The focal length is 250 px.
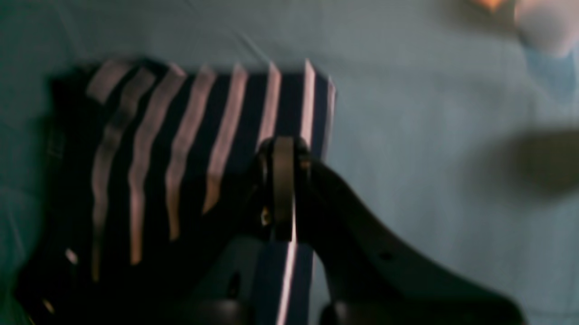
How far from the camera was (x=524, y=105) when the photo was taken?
23.7 centimetres

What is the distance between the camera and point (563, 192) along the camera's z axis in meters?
0.216

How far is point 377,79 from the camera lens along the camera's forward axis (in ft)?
0.812

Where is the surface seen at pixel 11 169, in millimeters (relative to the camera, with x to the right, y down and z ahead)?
(-266, 6, 232)

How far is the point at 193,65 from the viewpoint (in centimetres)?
25.3

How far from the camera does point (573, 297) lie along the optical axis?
0.196 meters

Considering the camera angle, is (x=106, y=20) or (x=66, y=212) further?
(x=106, y=20)

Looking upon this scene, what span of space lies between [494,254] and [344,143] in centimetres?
15.6

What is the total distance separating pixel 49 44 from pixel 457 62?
430 millimetres

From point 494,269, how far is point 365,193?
0.394 ft

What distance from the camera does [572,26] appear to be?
0.245 m

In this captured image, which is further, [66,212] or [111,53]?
[111,53]

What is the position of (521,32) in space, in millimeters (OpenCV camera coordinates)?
(247, -140, 260)

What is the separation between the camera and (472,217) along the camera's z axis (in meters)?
0.213

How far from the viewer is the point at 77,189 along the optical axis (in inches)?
8.04

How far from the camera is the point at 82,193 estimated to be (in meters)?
0.204

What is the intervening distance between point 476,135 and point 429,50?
9.9cm

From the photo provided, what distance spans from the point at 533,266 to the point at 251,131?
26.1 cm

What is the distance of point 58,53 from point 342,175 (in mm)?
323

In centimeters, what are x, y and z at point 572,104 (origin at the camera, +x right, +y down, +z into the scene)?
(27.6, -5.7, 23.7)

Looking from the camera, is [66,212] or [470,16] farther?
[470,16]
